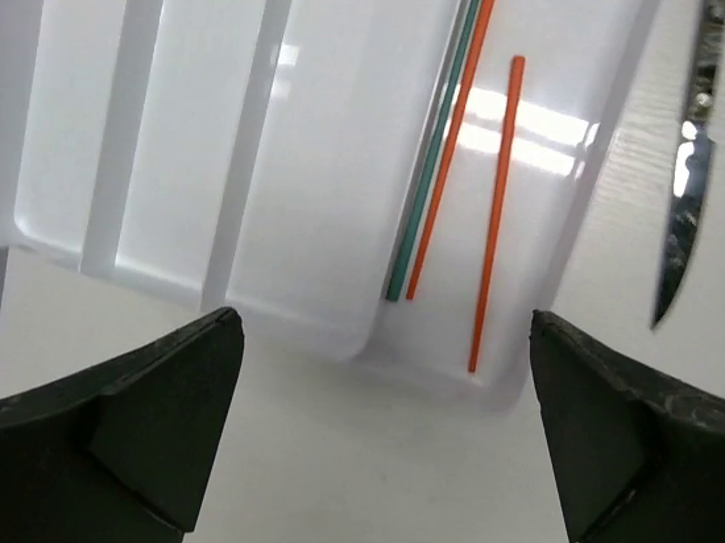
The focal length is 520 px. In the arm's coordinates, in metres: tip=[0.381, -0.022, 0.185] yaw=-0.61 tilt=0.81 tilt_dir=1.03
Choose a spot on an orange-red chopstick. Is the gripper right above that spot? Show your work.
Orange-red chopstick: at (516, 78)
Where the gripper would land: (415, 268)
Gap right in the picture ~ 0.058 m
Gap up in the picture ~ 0.110 m
Picture right, in the arm's axes = (cos(yaw), sin(yaw)) = (cos(-0.61), sin(-0.61)) = (0.820, -0.573)
Picture up, in the arm's axes = (-sin(yaw), cos(yaw)) = (0.573, 0.820)
Move = gap right * picture right + gap up * picture up = 0.058 * (0.820, -0.573) + 0.110 * (0.573, 0.820) = (0.111, 0.057) m
New position = tip + move = (0.381, -0.022) + (0.111, 0.057) = (0.492, 0.035) m
Distance to move = sqrt(0.111**2 + 0.057**2) = 0.125 m
Lined up (within 0.02 m)? 0.125 >= 0.02, so no
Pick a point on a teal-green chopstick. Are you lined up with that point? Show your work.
Teal-green chopstick: at (407, 243)
Where the gripper would land: (415, 268)
Gap right in the picture ~ -0.004 m
Gap up in the picture ~ 0.015 m
Picture right, in the arm's axes = (cos(yaw), sin(yaw)) = (cos(-0.61), sin(-0.61)) = (0.820, -0.573)
Picture up, in the arm's axes = (-sin(yaw), cos(yaw)) = (0.573, 0.820)
Move = gap right * picture right + gap up * picture up = -0.004 * (0.820, -0.573) + 0.015 * (0.573, 0.820) = (0.005, 0.015) m
New position = tip + move = (0.381, -0.022) + (0.005, 0.015) = (0.386, -0.007) m
Distance to move = sqrt(0.005**2 + 0.015**2) = 0.016 m
Lined up (within 0.02 m)? 0.016 < 0.02, so yes
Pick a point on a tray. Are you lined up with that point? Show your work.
Tray: at (211, 117)
Where the gripper would land: (415, 268)
Gap right in the picture ~ -0.127 m
Gap up in the picture ~ 0.092 m
Picture right, in the arm's axes = (cos(yaw), sin(yaw)) = (cos(-0.61), sin(-0.61)) = (0.820, -0.573)
Picture up, in the arm's axes = (-sin(yaw), cos(yaw)) = (0.573, 0.820)
Move = gap right * picture right + gap up * picture up = -0.127 * (0.820, -0.573) + 0.092 * (0.573, 0.820) = (-0.051, 0.148) m
New position = tip + move = (0.381, -0.022) + (-0.051, 0.148) = (0.330, 0.126) m
Distance to move = sqrt((-0.051)**2 + 0.148**2) = 0.157 m
Lined up (within 0.02 m)? 0.157 >= 0.02, so no
